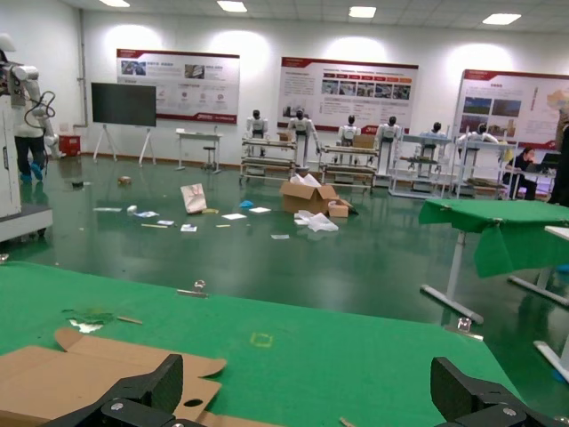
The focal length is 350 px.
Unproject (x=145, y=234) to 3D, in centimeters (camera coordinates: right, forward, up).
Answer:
(-134.6, 331.6, -17.7)

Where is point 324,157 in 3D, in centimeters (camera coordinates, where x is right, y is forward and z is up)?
(67.3, 624.6, 103.7)

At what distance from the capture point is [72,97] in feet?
20.835

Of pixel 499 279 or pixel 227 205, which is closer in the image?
pixel 499 279

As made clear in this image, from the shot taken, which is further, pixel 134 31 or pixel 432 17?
pixel 134 31

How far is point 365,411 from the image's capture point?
19.71 inches

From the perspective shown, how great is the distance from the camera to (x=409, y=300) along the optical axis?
247.6cm

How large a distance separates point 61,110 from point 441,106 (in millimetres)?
6707

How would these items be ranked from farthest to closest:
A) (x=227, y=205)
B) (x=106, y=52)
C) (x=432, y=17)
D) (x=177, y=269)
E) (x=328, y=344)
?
(x=106, y=52)
(x=432, y=17)
(x=227, y=205)
(x=177, y=269)
(x=328, y=344)

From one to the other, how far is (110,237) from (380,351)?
3.102m

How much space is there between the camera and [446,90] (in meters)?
5.804

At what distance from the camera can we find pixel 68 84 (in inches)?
246.38

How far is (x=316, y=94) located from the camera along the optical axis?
6.222 metres

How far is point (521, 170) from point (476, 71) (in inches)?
76.21

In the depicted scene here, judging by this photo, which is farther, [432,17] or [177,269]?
[432,17]

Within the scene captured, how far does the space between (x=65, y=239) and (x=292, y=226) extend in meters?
2.184

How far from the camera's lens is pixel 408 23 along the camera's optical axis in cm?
561.8

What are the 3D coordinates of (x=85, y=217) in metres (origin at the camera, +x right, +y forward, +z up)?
(-2.106, 3.632, -0.017)

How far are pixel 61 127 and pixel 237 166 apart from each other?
10.695 feet

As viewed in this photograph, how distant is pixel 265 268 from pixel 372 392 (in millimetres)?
2302

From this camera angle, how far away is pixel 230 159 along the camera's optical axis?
6.754m

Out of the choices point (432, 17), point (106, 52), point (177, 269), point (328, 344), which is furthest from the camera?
point (106, 52)

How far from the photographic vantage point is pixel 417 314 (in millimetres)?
2298
